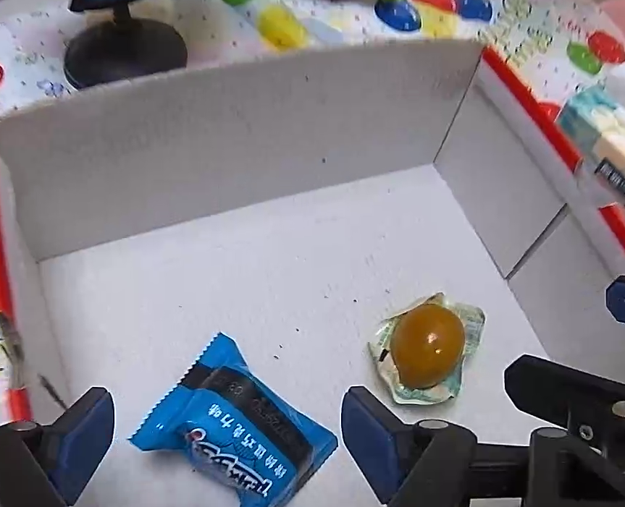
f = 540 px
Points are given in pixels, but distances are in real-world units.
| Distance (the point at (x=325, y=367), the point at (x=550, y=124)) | 17.9 centimetres |
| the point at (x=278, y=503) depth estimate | 23.8 centimetres |
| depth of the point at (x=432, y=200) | 36.4 centimetres |
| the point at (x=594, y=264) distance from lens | 26.2 centimetres |
